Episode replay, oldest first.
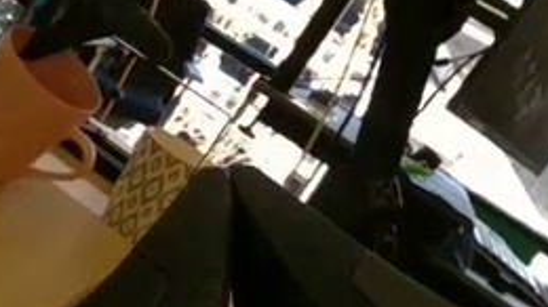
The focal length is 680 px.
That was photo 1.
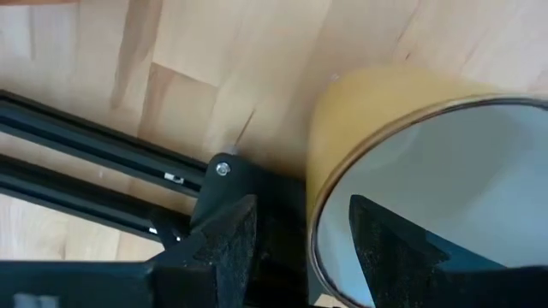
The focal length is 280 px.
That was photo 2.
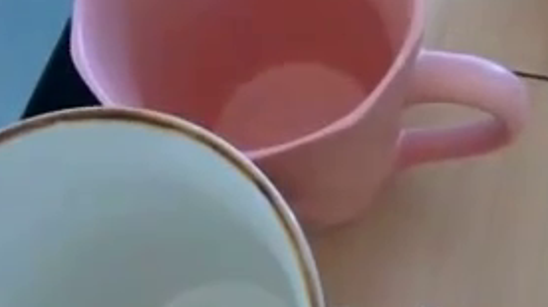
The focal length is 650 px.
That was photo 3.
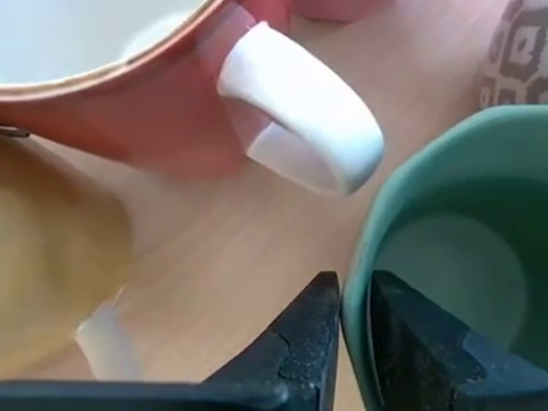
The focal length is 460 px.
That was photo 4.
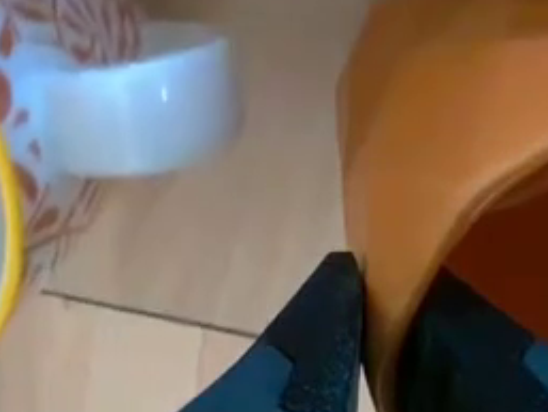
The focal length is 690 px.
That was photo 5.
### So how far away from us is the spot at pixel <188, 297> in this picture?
roughly 22.6cm

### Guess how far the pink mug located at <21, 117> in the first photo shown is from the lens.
roughly 48.5cm

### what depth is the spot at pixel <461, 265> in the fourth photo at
roughly 15.5cm

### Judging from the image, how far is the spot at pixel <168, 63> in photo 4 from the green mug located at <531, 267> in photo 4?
roughly 13.3cm

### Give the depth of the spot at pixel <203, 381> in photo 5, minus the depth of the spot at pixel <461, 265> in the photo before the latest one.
13.2cm

